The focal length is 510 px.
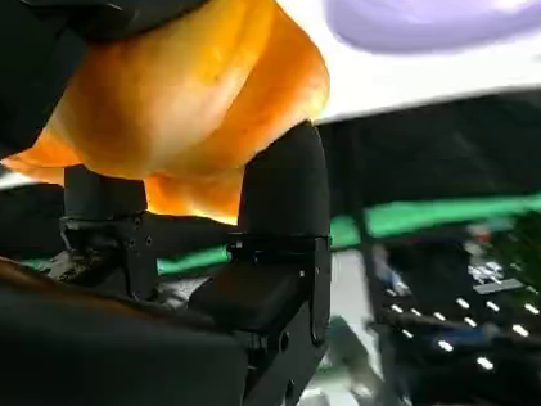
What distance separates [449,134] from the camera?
65.1 cm

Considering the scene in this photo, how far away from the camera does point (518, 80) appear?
0.482m

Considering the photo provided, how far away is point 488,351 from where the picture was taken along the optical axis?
420.3cm

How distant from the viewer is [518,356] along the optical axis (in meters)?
4.083

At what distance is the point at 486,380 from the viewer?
13.575ft

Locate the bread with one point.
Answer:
(184, 94)

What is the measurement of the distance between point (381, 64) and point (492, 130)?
36.5 centimetres

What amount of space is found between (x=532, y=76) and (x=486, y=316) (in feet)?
14.041

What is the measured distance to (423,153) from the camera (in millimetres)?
662

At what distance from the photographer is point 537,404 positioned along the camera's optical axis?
389.6 cm

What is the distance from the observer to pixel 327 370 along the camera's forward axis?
4.312 ft

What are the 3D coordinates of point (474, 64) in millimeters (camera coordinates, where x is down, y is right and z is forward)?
(-111, 164, 413)

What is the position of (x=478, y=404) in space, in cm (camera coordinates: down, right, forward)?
(163.6, 168.5, 410.0)

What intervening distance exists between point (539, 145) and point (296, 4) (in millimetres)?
597
